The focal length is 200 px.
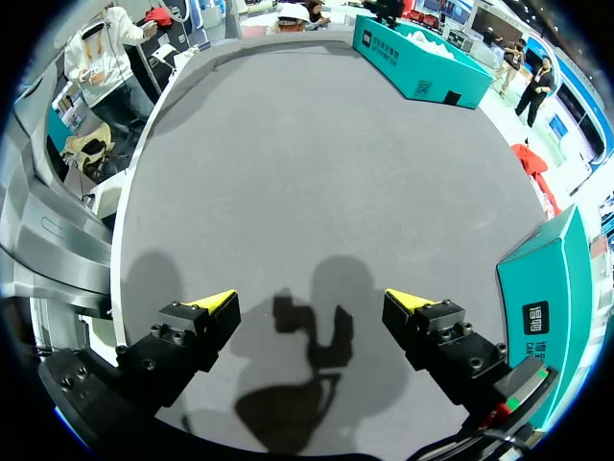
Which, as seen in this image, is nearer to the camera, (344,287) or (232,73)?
(344,287)

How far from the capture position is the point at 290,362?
189 mm

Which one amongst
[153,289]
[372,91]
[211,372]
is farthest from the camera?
[372,91]

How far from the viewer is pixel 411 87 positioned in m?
0.350

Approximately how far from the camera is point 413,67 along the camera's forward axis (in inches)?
12.11

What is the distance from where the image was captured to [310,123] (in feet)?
1.073

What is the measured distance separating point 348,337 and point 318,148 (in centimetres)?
26.8

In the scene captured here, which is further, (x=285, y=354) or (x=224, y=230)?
(x=224, y=230)

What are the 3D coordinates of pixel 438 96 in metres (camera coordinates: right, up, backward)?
(0.318, 0.309, -0.363)

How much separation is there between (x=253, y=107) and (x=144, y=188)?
26.5 cm

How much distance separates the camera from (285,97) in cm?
36.1

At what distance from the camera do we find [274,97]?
1.187 feet

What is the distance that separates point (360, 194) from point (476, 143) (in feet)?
1.176

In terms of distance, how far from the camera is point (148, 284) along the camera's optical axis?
0.216 m

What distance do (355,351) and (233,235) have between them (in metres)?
0.206

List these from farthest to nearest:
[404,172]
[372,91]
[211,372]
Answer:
[372,91] → [404,172] → [211,372]

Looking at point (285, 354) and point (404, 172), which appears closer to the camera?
point (285, 354)

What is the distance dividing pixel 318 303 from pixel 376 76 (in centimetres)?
53.6

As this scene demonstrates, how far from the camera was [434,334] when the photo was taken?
5.6 centimetres

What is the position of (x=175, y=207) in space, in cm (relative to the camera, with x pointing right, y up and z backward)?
(-21.0, 1.9, -26.3)

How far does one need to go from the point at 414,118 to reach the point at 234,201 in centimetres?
38.2

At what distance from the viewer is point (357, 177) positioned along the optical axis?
28.3cm

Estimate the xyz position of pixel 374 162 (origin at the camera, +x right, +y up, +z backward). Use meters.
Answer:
(0.097, 0.089, -0.295)
